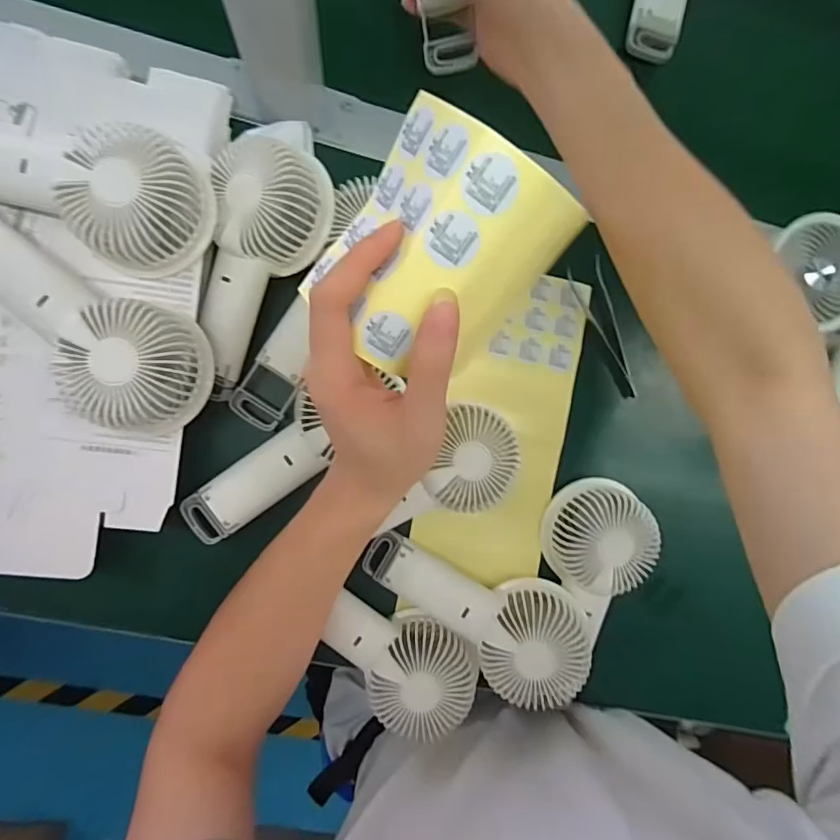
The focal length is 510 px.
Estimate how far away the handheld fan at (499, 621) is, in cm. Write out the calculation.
Edge pixels: (384, 532), (570, 703)
Actual span across the line of sight ≈ 19.3 cm
Span in pixels = √((570 − 384)² + (703 − 532)²) = 253 px
Depth = focal length × actual span ÷ span in pixels = 510 × 19.3 ÷ 253 = 38.9 cm
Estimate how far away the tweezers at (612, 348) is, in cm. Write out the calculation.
Edge pixels: (595, 255), (635, 398)
Actual span across the line of sight ≈ 12.3 cm
Span in pixels = √((635 − 595)² + (398 − 255)²) = 148 px
Depth = focal length × actual span ÷ span in pixels = 510 × 12.3 ÷ 148 = 42.4 cm
